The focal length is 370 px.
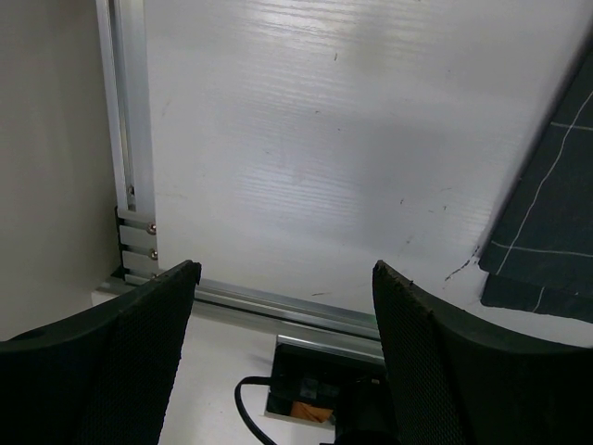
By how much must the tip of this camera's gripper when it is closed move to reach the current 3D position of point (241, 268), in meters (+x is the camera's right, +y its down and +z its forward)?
(-0.044, 0.022, 0.182)

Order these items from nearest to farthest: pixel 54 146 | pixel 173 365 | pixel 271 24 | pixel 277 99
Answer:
pixel 173 365, pixel 271 24, pixel 277 99, pixel 54 146

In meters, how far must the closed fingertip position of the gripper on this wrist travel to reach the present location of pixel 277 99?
0.152

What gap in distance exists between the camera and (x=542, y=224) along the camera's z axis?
10.20 inches

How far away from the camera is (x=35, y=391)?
2.33 inches

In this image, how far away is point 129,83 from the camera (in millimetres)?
279

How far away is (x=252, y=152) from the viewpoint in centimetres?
28.0

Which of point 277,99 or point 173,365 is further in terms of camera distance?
point 277,99

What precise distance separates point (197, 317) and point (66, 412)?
0.302 m

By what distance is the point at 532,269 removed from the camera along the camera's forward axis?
27.6 centimetres

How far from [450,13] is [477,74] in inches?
1.60

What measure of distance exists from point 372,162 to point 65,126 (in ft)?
0.793

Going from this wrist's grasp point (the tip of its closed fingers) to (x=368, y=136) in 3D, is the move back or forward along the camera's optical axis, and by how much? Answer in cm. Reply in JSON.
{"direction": "forward", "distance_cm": 11.0}

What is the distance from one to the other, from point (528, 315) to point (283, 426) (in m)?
0.289

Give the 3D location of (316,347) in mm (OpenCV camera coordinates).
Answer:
(19, 117, 351)

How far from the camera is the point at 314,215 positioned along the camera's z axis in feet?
0.968

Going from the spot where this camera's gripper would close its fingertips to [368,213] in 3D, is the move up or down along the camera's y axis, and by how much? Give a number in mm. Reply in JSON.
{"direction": "up", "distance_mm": 26}

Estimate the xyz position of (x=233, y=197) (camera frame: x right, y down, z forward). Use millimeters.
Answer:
(-52, -23, 300)

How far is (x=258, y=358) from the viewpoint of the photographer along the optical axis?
368 millimetres

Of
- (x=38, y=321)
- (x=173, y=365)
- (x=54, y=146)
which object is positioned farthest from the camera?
(x=38, y=321)

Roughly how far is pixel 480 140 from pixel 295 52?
5.47 inches

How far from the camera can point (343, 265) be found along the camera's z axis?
0.311 meters

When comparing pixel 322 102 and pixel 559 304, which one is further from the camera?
pixel 559 304

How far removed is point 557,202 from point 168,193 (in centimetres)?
29.7

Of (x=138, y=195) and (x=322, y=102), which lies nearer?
(x=322, y=102)

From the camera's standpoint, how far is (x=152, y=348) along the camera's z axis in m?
0.106

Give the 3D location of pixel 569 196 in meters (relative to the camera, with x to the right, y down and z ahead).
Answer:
(0.188, -0.021, 0.248)
